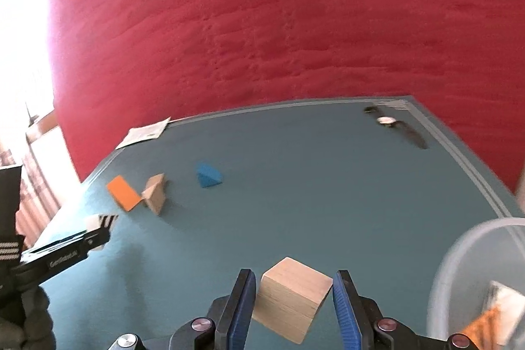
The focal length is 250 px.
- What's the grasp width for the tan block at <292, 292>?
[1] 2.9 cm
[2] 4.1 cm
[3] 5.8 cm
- [1]
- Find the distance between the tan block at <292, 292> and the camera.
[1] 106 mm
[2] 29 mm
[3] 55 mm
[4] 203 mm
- [1]
